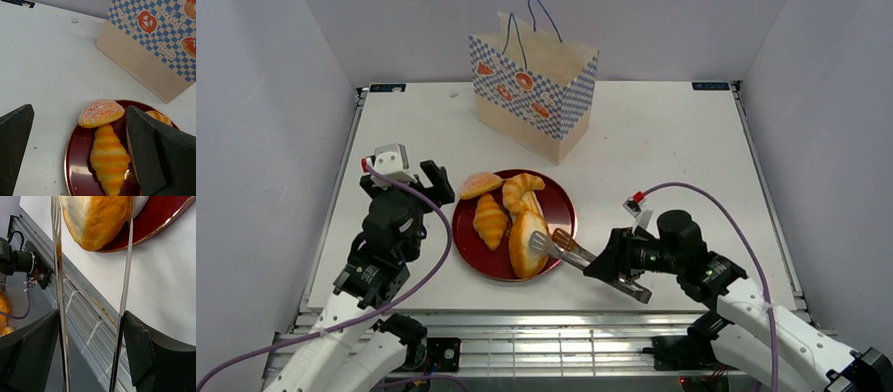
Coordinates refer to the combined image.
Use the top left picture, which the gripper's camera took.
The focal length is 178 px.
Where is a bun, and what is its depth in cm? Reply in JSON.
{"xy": [100, 113], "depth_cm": 36.3}
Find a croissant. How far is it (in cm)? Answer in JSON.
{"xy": [109, 157], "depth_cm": 34.4}
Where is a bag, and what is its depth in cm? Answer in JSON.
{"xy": [169, 29], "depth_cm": 37.6}
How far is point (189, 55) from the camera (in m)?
0.384
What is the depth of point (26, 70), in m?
0.472
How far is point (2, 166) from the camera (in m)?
0.095
